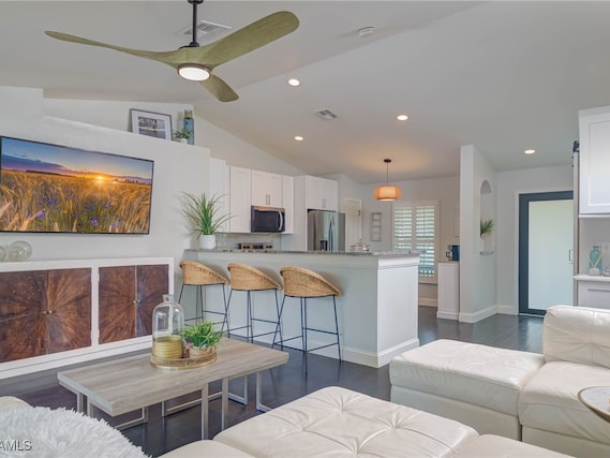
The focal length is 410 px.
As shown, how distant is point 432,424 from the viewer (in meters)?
1.63

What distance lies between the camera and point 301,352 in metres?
4.34

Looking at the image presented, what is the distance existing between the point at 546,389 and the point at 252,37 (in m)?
2.39

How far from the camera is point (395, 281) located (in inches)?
162

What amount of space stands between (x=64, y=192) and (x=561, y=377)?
14.7ft

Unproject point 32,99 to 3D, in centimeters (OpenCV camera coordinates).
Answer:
(-272, -129, 403)

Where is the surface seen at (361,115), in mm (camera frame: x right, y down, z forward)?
(760, -1523, 5470)

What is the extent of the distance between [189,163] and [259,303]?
2120mm

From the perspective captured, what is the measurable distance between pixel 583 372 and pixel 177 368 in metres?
2.20

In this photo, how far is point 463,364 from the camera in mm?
2404

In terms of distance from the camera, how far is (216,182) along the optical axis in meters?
5.92

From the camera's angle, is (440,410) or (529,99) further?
(529,99)

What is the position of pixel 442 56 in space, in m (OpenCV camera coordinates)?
(1.35, -1.70, 4.04)

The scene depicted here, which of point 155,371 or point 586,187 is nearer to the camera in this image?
point 155,371

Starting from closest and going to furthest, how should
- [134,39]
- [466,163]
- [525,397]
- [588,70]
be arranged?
1. [525,397]
2. [134,39]
3. [588,70]
4. [466,163]

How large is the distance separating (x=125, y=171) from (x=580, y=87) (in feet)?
16.4

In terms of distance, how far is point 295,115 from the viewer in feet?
19.0

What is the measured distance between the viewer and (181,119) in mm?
5706

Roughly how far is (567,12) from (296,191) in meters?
4.68

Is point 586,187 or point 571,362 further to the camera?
point 586,187

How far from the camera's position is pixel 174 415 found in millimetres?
2726

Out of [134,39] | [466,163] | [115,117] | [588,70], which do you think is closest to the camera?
[134,39]

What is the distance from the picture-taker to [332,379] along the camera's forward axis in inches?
138
